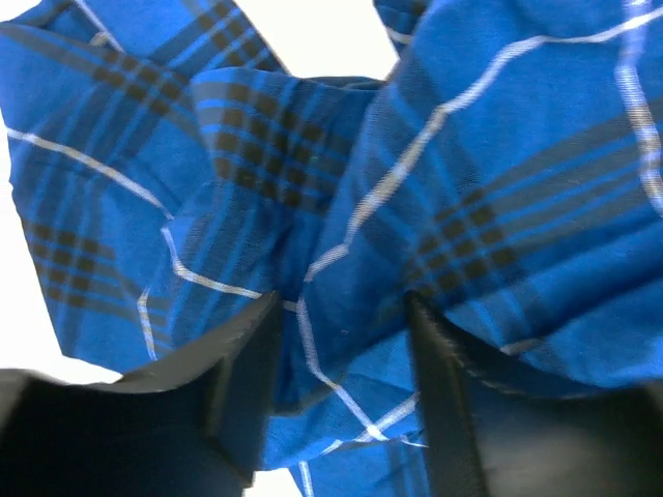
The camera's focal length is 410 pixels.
### Compute the depth of point x=592, y=169 in camera coordinates.
roughly 0.130 metres

### what is distance of point x=249, y=457 to the camera
roughly 0.107 metres

### Which one's nearer, point x=121, y=339 or point x=492, y=137?
point x=492, y=137

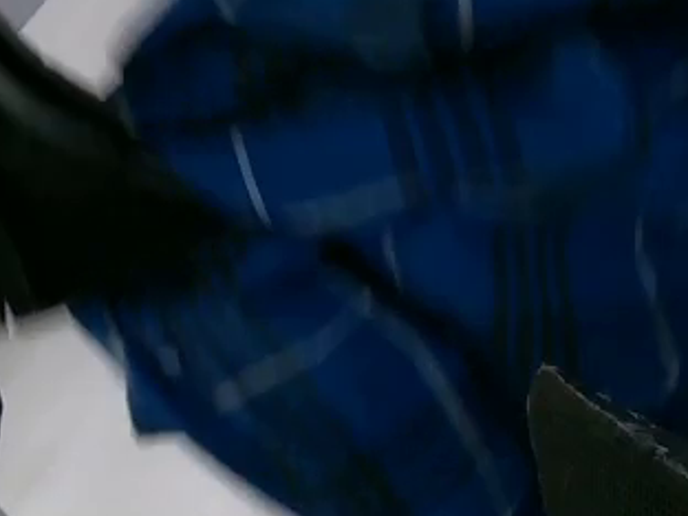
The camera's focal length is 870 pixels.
### Compute the depth of point x=120, y=14 in camera coordinates.
roughly 0.726 metres

### what is distance of point x=168, y=155 to the camera
roughly 0.273 metres

### Which one's nearer, point x=104, y=29 or point x=34, y=433?
point x=34, y=433

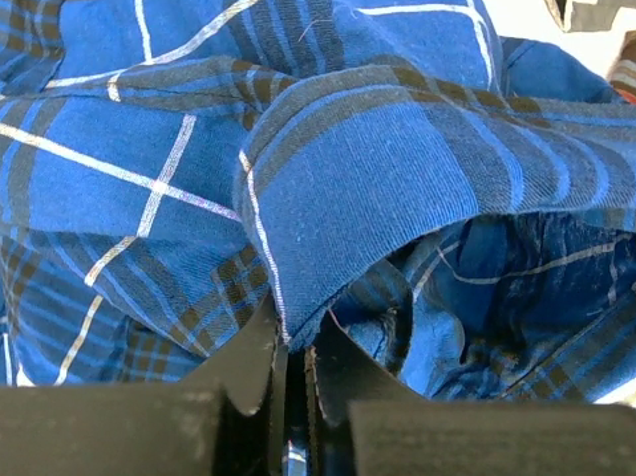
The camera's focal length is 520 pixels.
### Compute the depth of point x=148, y=215 in camera coordinates.
roughly 0.174 metres

### what is distance of point x=40, y=179 to the camera
roughly 0.179 metres

### Which one's nearer, point x=543, y=199 or point x=187, y=218?
point x=543, y=199

